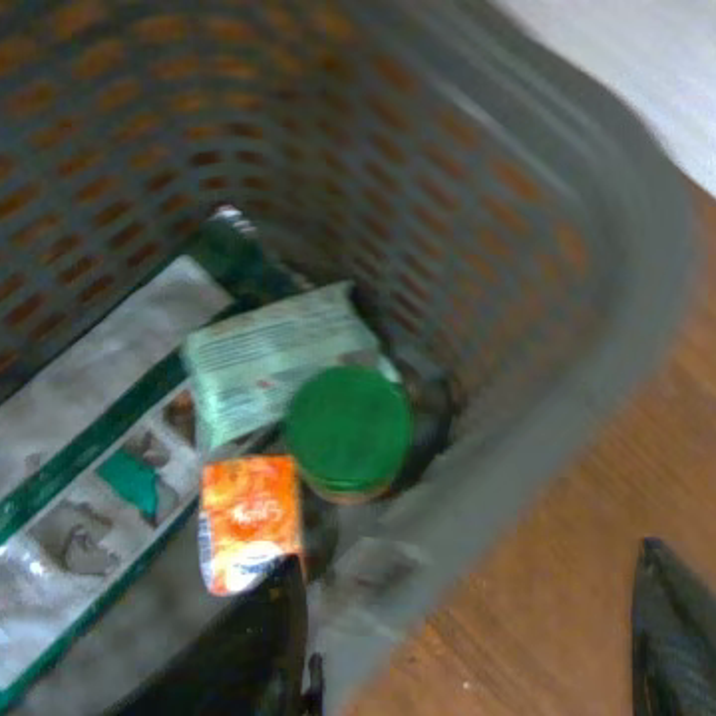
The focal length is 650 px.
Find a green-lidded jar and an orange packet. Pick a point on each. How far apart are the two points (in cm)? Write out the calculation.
Green-lidded jar: at (349, 418), depth ~ 34.2 cm
Orange packet: at (251, 526), depth ~ 37.2 cm
Difference across the image ~ 9.0 cm
Depth difference = 37.2 - 34.2 = 3.0 cm
Distance = sqrt(difference across the image**2 + depth difference**2) = sqrt(9.0**2 + 3.0**2) = 9.5 cm
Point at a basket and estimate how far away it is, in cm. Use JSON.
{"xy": [44, 130], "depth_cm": 30.3}
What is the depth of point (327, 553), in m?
0.395
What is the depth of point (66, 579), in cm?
36.1
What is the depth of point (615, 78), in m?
0.549
